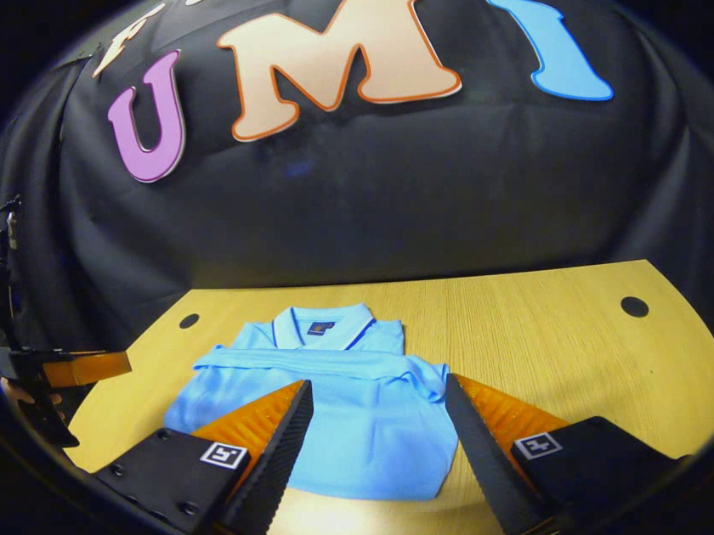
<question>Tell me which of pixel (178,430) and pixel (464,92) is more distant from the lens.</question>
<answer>Farther: pixel (464,92)</answer>
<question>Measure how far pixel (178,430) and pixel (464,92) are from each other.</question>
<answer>Best guess: 25.8 inches.</answer>
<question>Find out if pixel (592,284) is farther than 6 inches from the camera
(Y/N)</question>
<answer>Y.</answer>
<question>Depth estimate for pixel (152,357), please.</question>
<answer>Approximately 15.5 inches.</answer>
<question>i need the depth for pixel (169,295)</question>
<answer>24.7 inches or so.</answer>
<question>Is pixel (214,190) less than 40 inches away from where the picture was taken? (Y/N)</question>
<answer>Y.</answer>
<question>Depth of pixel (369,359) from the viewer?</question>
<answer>Roughly 12.0 inches.</answer>
